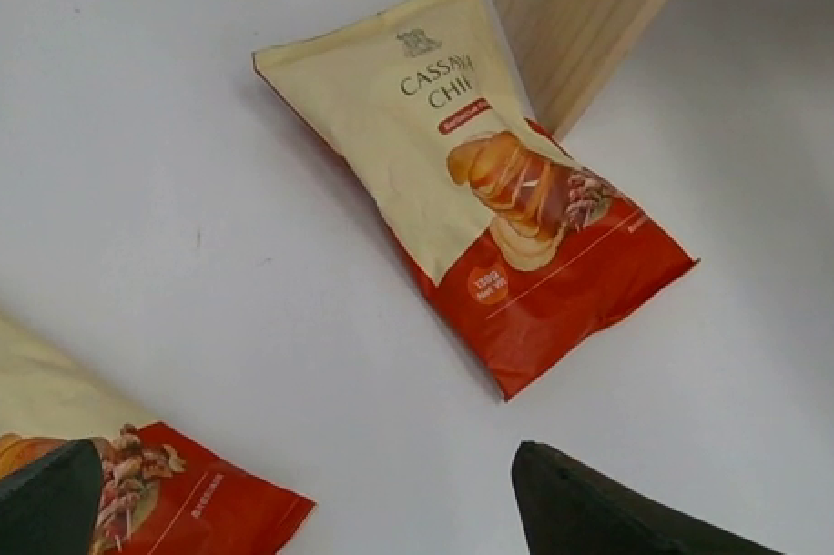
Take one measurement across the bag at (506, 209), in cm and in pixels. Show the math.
Actual span ≈ 26.4 cm
Opposite edges: (363, 20), (596, 327)
Apparent span = √((596 − 363)² + (327 − 20)²) = 385 px
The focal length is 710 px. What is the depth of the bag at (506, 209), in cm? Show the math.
Depth = focal length × actual span ÷ apparent span = 710 × 26.4 ÷ 385 = 48.7 cm
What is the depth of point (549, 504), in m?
0.132
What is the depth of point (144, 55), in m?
0.511
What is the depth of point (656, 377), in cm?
48.1
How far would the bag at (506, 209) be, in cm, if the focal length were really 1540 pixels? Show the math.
Depth = focal length × actual span ÷ apparent span = 1540 × 26.4 ÷ 385 = 105.6 cm
